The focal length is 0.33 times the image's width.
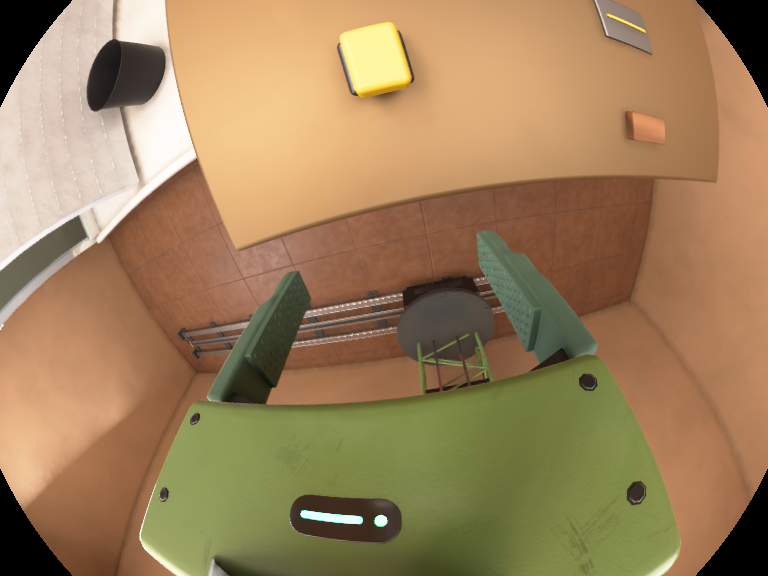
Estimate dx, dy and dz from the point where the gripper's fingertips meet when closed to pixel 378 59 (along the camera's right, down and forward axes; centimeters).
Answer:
(-0.8, -21.5, 3.7)

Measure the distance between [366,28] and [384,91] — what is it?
78 mm

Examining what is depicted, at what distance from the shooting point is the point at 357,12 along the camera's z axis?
18.4 cm

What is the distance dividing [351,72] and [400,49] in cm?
5.6

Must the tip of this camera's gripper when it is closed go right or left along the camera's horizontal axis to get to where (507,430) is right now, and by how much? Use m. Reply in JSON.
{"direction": "right", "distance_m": 0.019}

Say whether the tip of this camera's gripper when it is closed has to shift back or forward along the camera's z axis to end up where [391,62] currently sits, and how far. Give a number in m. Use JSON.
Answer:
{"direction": "forward", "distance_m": 0.038}

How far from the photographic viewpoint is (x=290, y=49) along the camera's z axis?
0.21 m

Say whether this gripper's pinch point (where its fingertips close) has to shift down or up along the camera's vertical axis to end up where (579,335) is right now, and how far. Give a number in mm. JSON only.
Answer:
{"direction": "down", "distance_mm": 26}

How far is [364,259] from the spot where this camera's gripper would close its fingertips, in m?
1.16

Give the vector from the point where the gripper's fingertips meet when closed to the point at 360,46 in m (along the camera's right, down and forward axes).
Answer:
(-0.026, -0.229, 0.028)

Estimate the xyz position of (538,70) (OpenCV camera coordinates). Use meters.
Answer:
(0.209, -0.294, 0.210)

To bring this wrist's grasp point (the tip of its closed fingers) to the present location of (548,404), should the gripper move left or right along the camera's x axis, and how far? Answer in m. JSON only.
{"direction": "right", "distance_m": 0.027}

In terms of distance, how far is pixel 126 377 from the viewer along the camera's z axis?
1192 millimetres

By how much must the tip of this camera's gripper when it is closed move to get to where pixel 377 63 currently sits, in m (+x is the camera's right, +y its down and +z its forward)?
(-0.009, -0.211, 0.039)

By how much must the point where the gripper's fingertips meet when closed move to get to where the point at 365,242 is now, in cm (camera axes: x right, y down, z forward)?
(-9.3, -21.2, 109.7)

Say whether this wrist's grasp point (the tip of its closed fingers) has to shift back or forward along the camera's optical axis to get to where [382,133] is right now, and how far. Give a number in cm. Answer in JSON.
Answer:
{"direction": "forward", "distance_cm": 13.5}

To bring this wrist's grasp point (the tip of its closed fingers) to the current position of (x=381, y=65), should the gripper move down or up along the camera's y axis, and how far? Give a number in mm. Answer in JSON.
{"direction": "up", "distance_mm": 209}

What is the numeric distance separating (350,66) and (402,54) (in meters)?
0.05

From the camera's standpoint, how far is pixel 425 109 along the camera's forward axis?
0.26 meters

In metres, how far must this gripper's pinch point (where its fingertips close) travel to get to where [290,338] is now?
0.07
